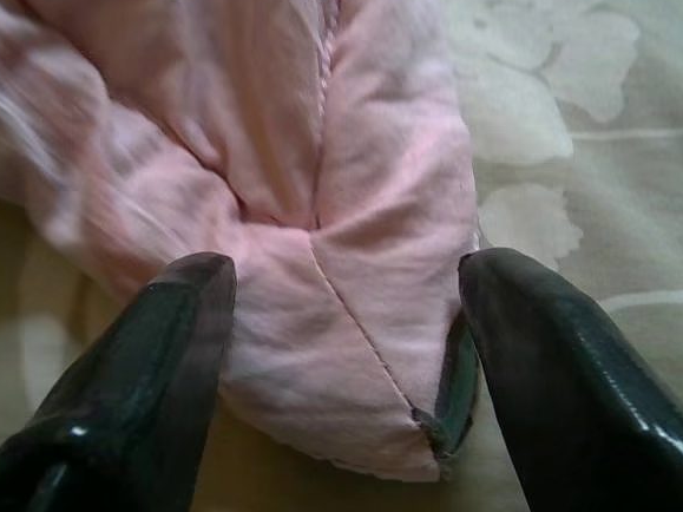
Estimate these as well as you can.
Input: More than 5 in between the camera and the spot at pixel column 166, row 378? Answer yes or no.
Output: No
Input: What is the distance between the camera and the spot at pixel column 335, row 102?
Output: Roughly 11.4 cm from the viewpoint.
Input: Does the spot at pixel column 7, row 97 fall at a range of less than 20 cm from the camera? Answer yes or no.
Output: Yes
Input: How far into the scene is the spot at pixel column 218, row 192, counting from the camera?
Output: It's roughly 11.7 cm from the lens.
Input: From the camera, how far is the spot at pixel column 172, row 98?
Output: Somewhere near 11.9 cm.
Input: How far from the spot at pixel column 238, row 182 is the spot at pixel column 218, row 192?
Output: It's about 0.6 cm.
